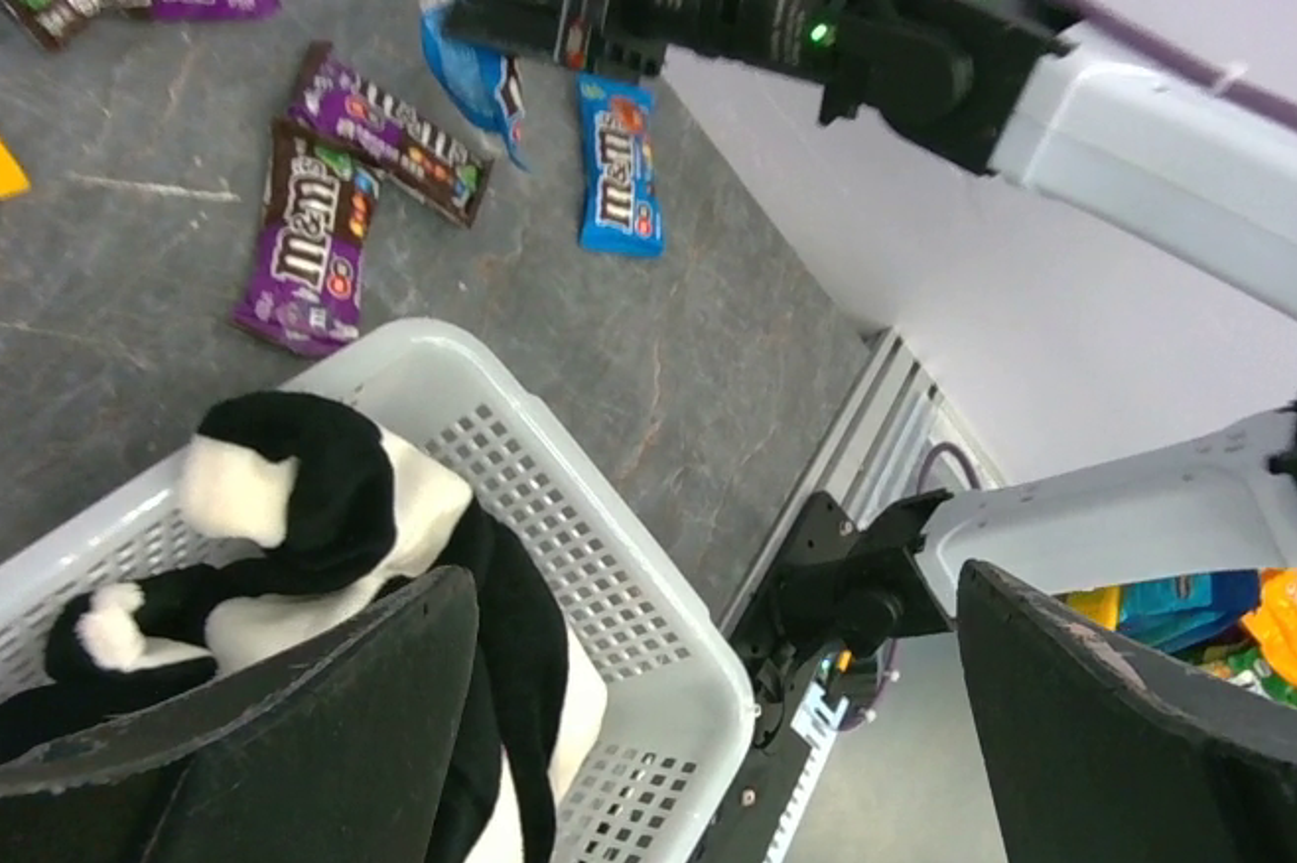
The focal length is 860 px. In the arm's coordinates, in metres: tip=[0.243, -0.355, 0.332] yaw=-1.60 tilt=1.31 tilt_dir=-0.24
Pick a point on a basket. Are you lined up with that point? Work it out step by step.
Basket: pixel (416, 375)
Spot straight below the gripper: (270, 708)
Offset right in the picture ≈ 0.017 m
Offset up in the picture ≈ 0.139 m
Picture right, in the arm's axes = (cos(yaw), sin(yaw)) = (cos(-1.60), sin(-1.60)) = (-0.029, -1.000)
Picture up, in the arm's axes = (-sin(yaw), cos(yaw)) = (1.000, -0.029)
Move = offset right * picture right + offset up * picture up = 0.017 * (-0.029, -1.000) + 0.139 * (1.000, -0.029) = (0.139, -0.021) m
New position = tip + move = (0.243, -0.355) + (0.139, -0.021) = (0.382, -0.376) m
Distance to move = sqrt(0.139^2 + (-0.021)^2) = 0.141 m
Lined up (within 0.02 m)? 0.141 >= 0.02, so no
